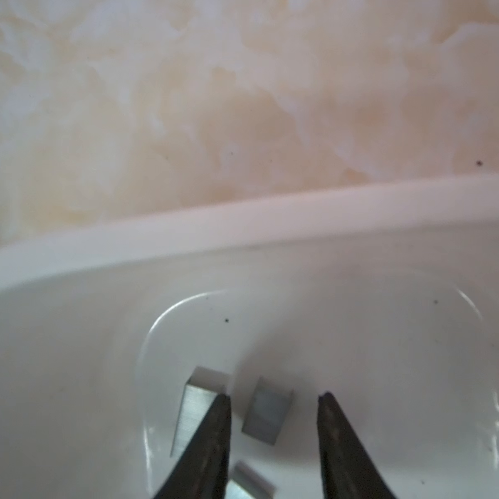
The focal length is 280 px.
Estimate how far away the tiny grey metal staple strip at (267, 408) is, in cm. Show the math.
Actual size ≈ 2.0 cm
Edges: (255, 438), (277, 386)
Size in pixels = √((277 − 255)² + (438 − 386)²) = 56 px
Depth = focal length × actual size / size in pixels = 280 × 2.0 / 56 = 10.0 cm
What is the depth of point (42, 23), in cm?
10.0
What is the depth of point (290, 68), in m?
0.098
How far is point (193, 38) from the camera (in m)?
0.099
